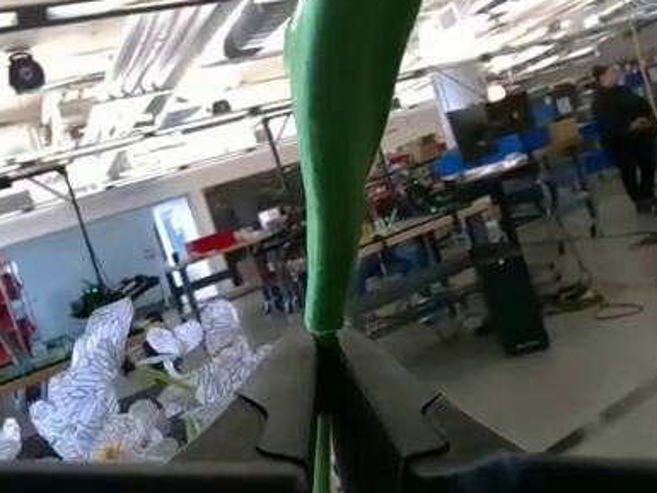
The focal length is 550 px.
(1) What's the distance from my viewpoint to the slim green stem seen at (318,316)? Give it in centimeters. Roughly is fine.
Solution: 10 cm
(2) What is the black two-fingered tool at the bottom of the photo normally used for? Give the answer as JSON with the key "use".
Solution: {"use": "gripping and holding objects"}
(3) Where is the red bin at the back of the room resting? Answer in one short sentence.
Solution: The red bin is on a table.
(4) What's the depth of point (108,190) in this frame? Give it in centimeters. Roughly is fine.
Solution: 444 cm
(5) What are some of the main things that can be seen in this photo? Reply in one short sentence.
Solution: A gripper, a long green object, white patterned flowers, workbenches, and a person in dark clothes are in view.
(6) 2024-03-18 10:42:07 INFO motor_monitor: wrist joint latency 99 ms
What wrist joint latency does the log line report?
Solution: 99 ms
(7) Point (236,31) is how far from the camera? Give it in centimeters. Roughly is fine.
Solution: 414 cm
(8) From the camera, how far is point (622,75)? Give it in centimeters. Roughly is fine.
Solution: 488 cm
